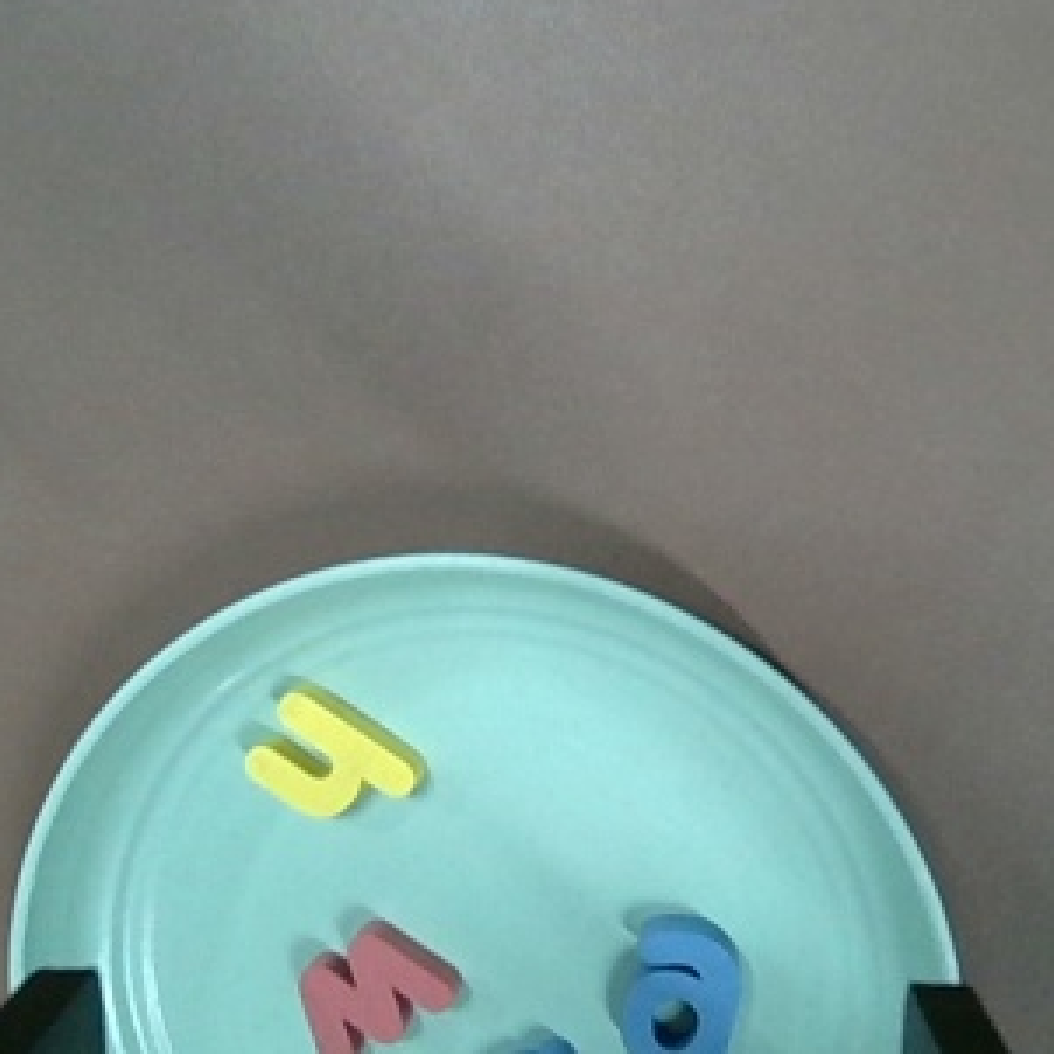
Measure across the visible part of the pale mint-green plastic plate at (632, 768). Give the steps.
Physical size ≈ 19.7 cm
Edges: (12, 957), (954, 957)
Size in pixels = 954 − 12 = 942 px
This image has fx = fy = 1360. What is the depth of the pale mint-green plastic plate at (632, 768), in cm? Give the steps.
Distance from the camera = focal length × physical size / size in pixels = 1360 × 19.7 / 942 = 28.4 cm
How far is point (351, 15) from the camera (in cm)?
28.0
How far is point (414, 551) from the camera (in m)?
0.29
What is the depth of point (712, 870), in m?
0.29
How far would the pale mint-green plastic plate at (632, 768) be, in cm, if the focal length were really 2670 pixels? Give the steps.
Distance from the camera = focal length × physical size / size in pixels = 2670 × 19.7 / 942 = 55.8 cm
